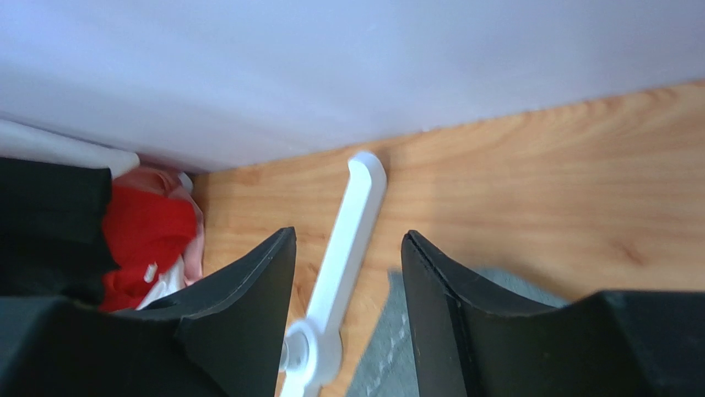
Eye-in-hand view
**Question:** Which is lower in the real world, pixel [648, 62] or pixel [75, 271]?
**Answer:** Pixel [648, 62]

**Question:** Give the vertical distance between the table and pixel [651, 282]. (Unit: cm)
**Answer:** 0.0 centimetres

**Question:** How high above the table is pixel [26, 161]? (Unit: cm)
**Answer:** 24.3 centimetres

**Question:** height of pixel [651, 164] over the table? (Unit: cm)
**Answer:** 0.0 centimetres

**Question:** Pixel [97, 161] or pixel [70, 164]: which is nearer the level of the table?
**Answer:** Pixel [97, 161]

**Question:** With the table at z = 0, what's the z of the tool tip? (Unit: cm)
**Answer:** 12.5 centimetres

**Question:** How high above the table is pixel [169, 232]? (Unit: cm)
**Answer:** 5.6 centimetres

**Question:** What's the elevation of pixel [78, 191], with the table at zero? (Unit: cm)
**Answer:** 18.6 centimetres

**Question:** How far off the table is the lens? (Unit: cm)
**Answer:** 22.5 centimetres

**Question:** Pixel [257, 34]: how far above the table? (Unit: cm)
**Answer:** 15.2 centimetres

